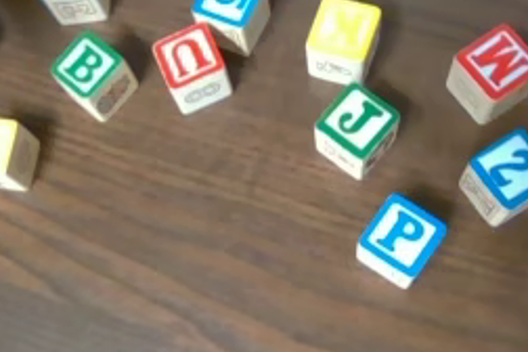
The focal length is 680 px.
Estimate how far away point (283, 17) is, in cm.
37.4
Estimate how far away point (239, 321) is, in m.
0.34
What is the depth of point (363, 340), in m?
0.33
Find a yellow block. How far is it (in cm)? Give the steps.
Position in the image: (342, 36)
Edges: (315, 21), (376, 36)
Size in pixels = sqrt((376 - 315)^2 + (36 - 21)^2) = 63 px
True size ≈ 3.1 cm
Depth = focal length * true size / size in pixels = 680 * 3.1 / 63 = 33.5 cm
